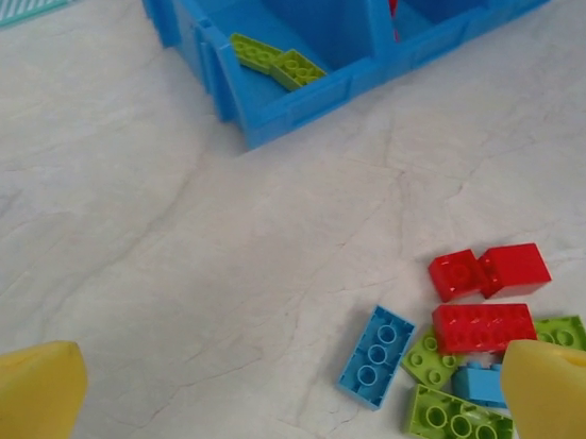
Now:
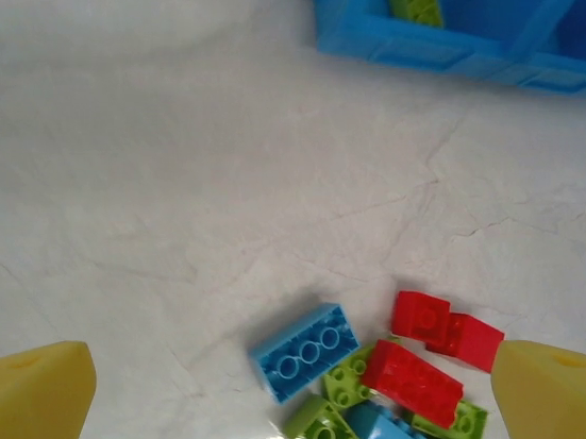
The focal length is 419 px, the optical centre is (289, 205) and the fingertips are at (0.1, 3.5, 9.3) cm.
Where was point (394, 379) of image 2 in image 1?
[459, 333]
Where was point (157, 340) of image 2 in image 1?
[261, 416]
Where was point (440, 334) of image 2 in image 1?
[480, 277]
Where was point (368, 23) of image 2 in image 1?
[266, 111]
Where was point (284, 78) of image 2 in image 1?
[243, 181]
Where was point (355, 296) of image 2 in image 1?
[395, 293]
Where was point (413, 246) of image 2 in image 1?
[417, 228]
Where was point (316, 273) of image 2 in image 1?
[352, 295]
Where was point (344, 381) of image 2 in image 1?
[425, 362]
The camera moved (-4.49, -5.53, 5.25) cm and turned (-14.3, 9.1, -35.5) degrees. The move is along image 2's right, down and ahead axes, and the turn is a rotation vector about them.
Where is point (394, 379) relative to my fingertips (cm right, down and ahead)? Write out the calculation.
In image 1: (459, 333)
Lens distortion: small
Corrected for the turn = (459, 333) rotated by (14.3, -9.1, 35.5) degrees = (317, 276)
Parallax in y = 276 - 379 = -103 px
Pixels from centre = 276 - 205 = 71 px
Depth = (focal length * move down - pixels from centre * move ahead) / parallax = (419 * (-5.53) - 71 * 5.25) / (-103) = (-2317.07 - 372.75) / (-103) = -2689.82 / (-103) = 26.1 cm
Right of the camera: about 6.6 cm
Down from the camera: about 11.0 cm
Offset = (right, down, depth) - fingertips = (6.6, 11.0, 26.1) - (0.1, 3.5, 9.3) = (6.5, 7.5, 16.8) cm
Between the fingers? no
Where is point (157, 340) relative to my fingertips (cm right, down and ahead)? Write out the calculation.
In image 1: (261, 416)
Lens distortion: small
Corrected for the turn = (261, 416) rotated by (14.3, -9.1, 35.5) degrees = (118, 238)
Parallax in y = 238 - 340 = -102 px
Pixels from centre = 238 - 205 = 33 px
Depth = (focal length * move down - pixels from centre * move ahead) / parallax = (419 * (-5.53) - 33 * 5.25) / (-102) = (-2317.07 - 173.25) / (-102) = -2490.32 / (-102) = 24.4 cm
Right of the camera = (x - centre x) * depth / focal length = (157 - 289) * 24.4 / 419 = -7.7 cm
Down from the camera = (y - centre y) * depth / focal length = (340 - 205) * 24.4 / 419 = 7.9 cm
Offset = (right, down, depth) - fingertips = (-7.7, 7.9, 24.4) - (0.1, 3.5, 9.3) = (-7.8, 4.4, 15.1) cm
Between the fingers? no
